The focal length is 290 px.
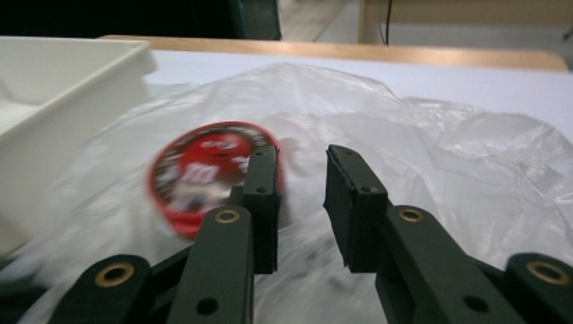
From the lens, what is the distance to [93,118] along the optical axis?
0.735 ft

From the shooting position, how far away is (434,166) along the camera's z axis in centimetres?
21.3

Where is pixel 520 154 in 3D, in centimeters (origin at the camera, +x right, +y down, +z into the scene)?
(17.2, -0.6, 21.2)

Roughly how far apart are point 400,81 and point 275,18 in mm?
1839

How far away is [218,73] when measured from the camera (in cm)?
37.9

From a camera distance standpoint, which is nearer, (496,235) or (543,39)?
(496,235)

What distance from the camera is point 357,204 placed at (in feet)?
0.254

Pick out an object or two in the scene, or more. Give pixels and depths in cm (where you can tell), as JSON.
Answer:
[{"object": "bag", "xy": [438, 147], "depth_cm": 22.5}, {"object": "bin", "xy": [61, 87]}]

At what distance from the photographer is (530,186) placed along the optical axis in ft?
0.626

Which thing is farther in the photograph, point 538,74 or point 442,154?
point 538,74

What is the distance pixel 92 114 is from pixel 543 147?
0.338 metres

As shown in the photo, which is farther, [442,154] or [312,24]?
[312,24]

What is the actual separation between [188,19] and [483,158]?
1413 millimetres

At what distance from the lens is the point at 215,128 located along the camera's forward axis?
0.475 feet

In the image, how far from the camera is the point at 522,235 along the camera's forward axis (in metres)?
0.167

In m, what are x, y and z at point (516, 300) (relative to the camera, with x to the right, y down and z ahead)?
(0.046, 0.027, 0.058)

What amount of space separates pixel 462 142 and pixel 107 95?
281 mm

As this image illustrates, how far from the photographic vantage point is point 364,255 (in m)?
0.083
